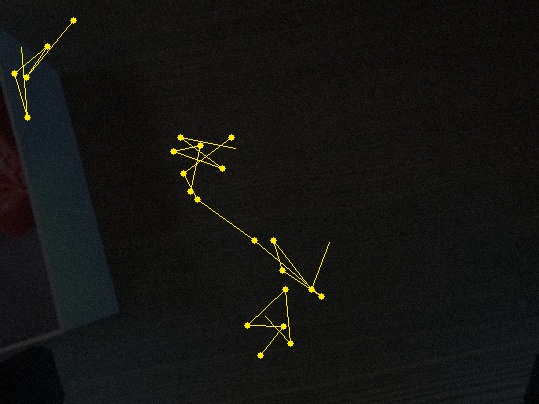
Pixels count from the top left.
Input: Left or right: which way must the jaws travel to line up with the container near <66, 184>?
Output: left
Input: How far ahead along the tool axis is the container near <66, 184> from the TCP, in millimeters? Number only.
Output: 229
